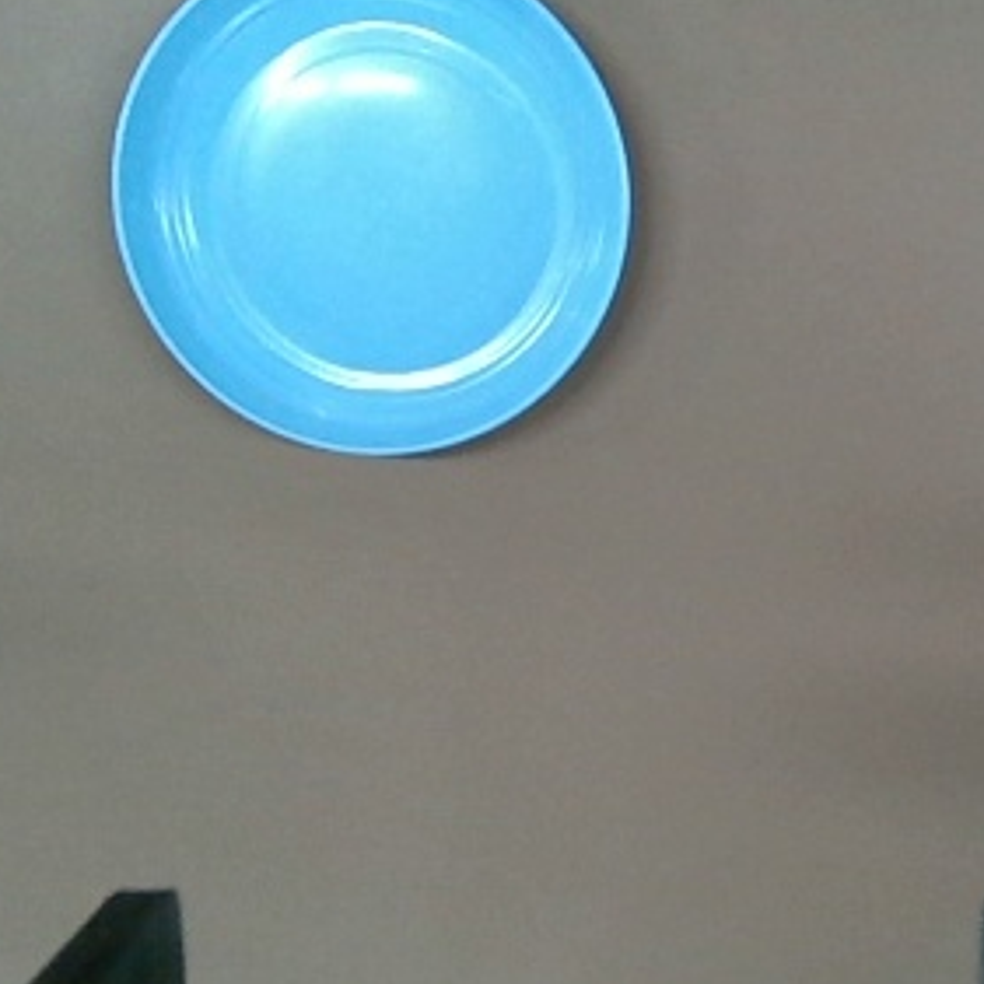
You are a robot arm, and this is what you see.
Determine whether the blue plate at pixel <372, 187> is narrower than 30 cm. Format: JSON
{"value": true}

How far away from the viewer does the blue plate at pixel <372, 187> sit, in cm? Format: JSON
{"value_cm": 53.8}

